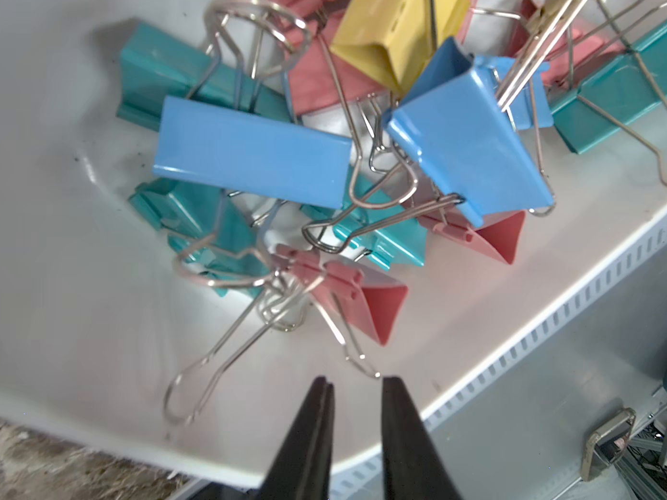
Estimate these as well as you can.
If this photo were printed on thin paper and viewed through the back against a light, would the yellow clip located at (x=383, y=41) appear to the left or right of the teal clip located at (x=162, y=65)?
Left.
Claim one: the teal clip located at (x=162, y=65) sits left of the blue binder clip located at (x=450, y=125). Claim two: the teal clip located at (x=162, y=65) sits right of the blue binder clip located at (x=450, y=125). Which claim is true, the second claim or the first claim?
The first claim.
